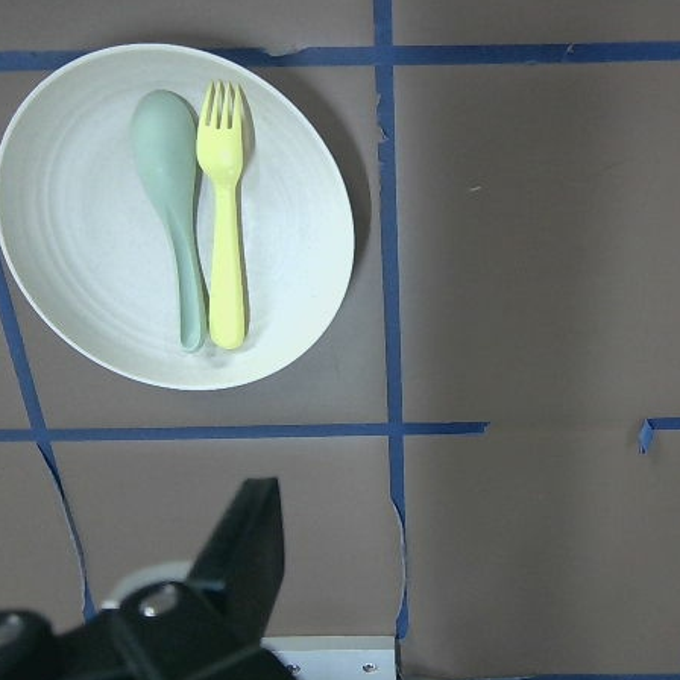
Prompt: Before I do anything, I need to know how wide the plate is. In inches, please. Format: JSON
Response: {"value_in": 7.9}

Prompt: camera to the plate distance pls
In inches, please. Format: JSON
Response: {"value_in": 16.5}

